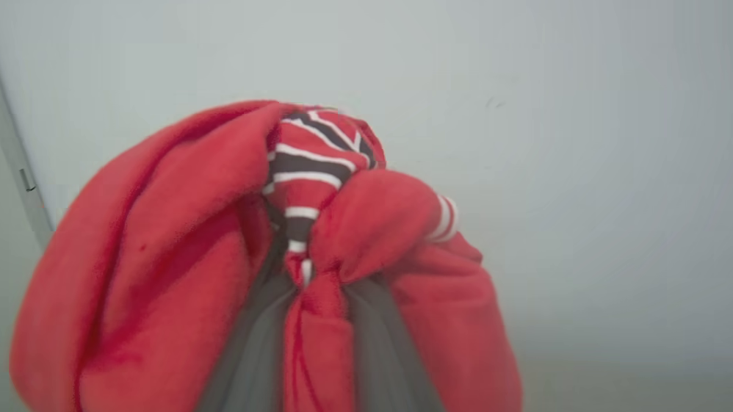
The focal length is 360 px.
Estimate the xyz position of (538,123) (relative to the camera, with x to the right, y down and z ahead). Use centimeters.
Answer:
(20.7, -10.1, 44.8)

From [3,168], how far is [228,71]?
35.7cm

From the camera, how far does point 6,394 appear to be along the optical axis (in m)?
0.476

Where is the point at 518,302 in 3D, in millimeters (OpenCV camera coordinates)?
(225, 145, 554)

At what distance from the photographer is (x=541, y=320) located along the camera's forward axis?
56.3 cm

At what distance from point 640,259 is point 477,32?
0.378 metres

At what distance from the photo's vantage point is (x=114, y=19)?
43.7cm

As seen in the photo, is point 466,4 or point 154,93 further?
point 154,93

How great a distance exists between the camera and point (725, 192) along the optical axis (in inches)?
18.20

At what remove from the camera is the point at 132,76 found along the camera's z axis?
0.466m

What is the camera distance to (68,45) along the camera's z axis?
17.94 inches

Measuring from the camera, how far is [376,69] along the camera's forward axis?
0.438 meters

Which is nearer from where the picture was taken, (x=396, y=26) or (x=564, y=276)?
(x=396, y=26)

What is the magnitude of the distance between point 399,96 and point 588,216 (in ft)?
0.965

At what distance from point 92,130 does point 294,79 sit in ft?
1.094

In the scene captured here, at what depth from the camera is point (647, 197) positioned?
1.554 feet

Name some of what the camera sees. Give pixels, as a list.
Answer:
- garment (161,280)
